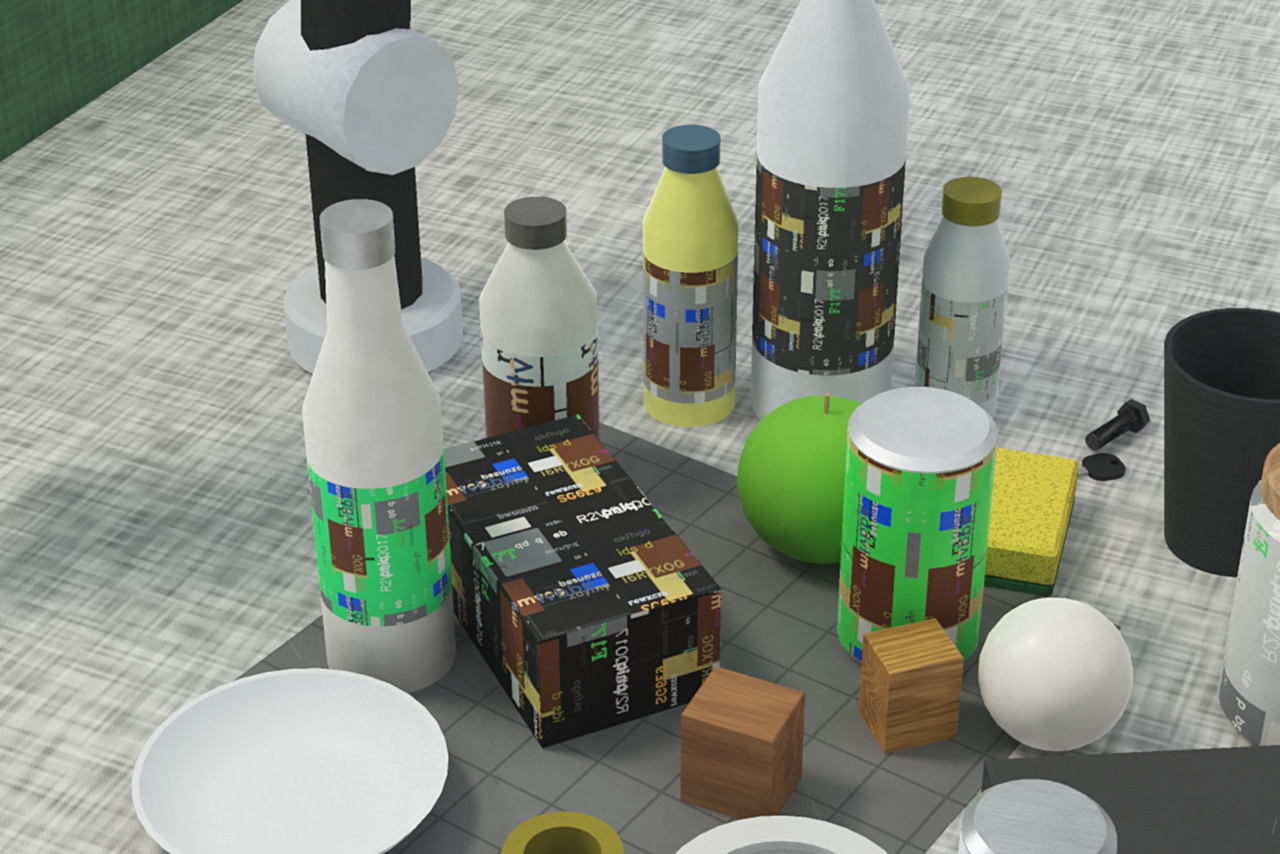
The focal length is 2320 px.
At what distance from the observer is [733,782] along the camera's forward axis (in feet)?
3.217

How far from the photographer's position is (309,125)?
1.215m

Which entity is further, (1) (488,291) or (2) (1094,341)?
(2) (1094,341)

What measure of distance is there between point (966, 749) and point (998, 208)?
0.992 ft

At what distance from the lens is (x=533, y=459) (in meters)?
1.111

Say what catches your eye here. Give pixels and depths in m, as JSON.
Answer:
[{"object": "block", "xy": [741, 745], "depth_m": 0.968}, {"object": "bottle", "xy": [690, 284], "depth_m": 1.199}]

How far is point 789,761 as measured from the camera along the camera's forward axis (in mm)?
988

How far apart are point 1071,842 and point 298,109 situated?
61.7cm

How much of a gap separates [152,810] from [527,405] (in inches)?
11.18

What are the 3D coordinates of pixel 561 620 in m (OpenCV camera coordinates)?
(-0.034, 0.084, 1.007)

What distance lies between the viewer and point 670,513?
1.179 meters

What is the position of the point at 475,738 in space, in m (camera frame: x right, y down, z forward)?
(-0.073, 0.139, 1.036)

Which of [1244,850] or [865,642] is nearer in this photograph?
[1244,850]

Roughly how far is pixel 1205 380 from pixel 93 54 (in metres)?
0.815

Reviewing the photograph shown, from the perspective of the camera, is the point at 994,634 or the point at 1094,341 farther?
the point at 1094,341

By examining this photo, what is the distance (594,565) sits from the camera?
1.040 m

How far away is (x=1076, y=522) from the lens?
3.846 ft

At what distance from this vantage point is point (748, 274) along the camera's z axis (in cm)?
138.5
